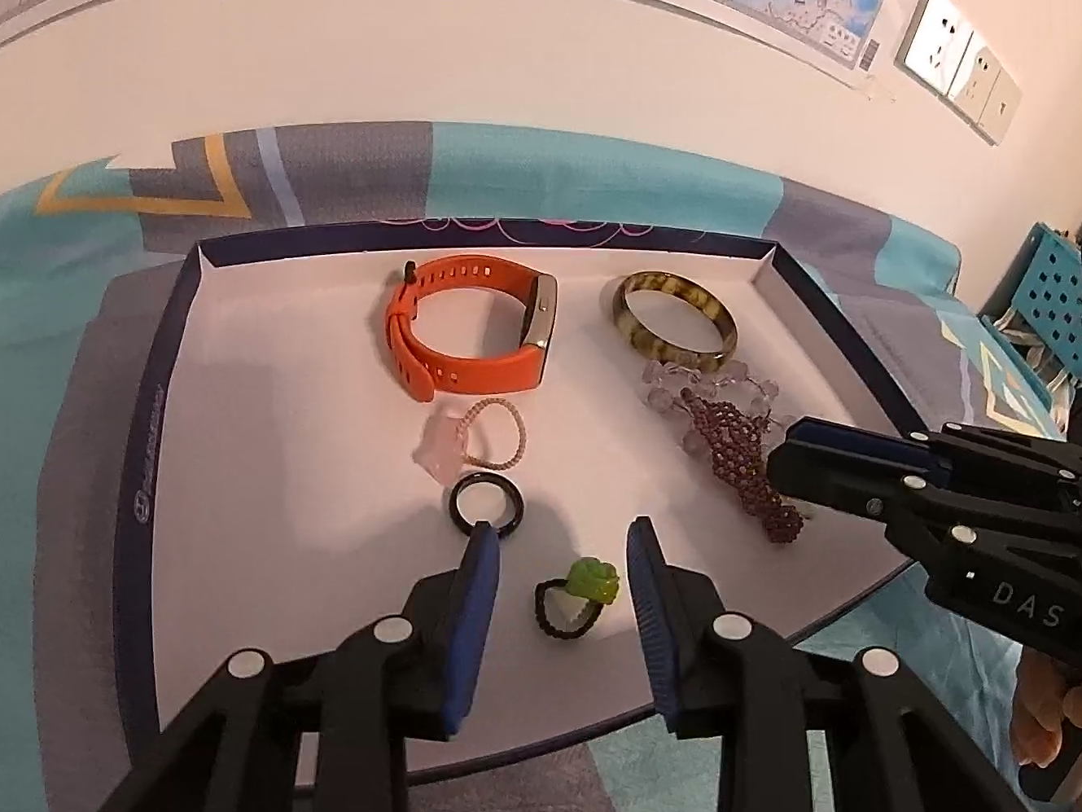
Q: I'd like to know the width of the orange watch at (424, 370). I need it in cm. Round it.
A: About 6 centimetres
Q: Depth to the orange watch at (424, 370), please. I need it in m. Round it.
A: About 0.15 metres
